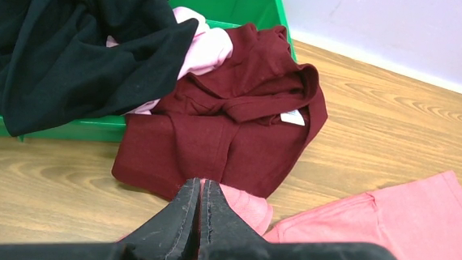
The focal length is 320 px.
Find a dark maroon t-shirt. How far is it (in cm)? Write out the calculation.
Pixel: (229, 123)
Edges: (155, 193), (304, 64)
Apparent span = sqrt((304 - 155)**2 + (193 - 64)**2) = 197 px
Actual span ~ 20.5 cm
Distance = focal length * actual span / apparent span = 320 * 20.5 / 197 = 33.3 cm
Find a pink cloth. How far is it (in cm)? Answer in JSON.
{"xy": [408, 221], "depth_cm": 40.8}
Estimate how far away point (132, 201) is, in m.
0.332
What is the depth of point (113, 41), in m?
0.322
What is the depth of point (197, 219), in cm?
11.0
